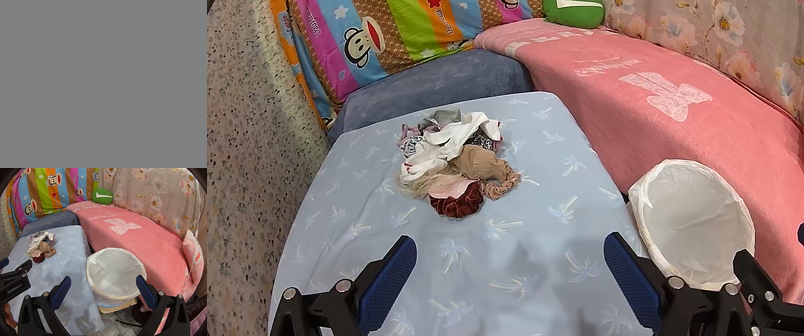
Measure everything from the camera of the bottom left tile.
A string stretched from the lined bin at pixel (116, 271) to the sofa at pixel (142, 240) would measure 24.9cm.
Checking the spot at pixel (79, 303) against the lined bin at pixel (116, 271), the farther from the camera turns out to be the lined bin at pixel (116, 271).
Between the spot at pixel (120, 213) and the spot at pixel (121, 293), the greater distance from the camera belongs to the spot at pixel (120, 213).
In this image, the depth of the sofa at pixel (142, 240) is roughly 43.7cm.
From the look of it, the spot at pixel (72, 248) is 39.4cm from the camera.
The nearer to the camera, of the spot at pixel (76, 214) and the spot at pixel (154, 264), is the spot at pixel (154, 264).
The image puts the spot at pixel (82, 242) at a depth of 43.7cm.
